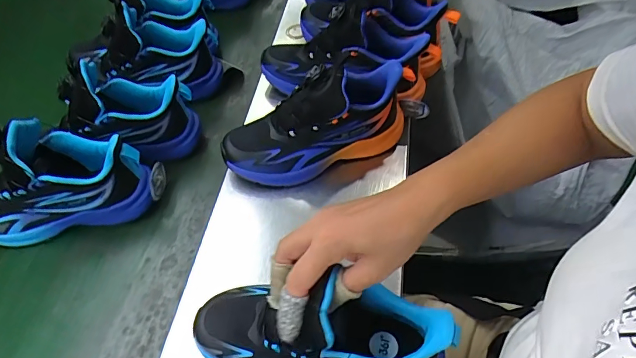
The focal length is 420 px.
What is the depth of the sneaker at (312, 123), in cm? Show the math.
Edges: (221, 144), (402, 76)
Physical size across the view ≈ 24.2 cm
Apparent size = sqrt((402 - 221)^2 + (144 - 76)^2) = 193 px
Depth = focal length * physical size / apparent size = 420 * 24.2 / 193 = 52.7 cm
